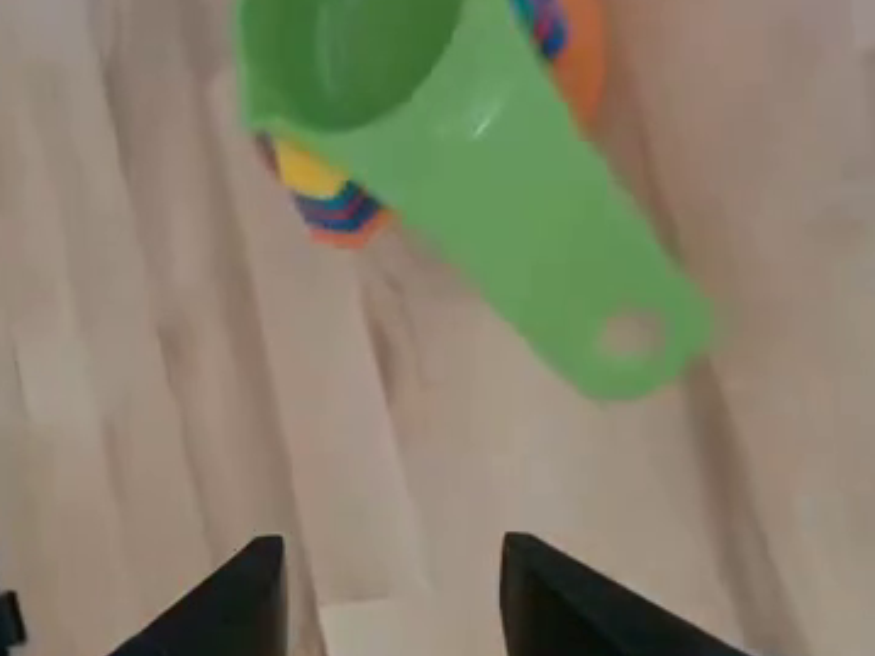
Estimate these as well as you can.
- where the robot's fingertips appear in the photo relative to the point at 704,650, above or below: above
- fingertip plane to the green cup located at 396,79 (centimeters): 8
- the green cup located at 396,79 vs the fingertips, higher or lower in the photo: higher
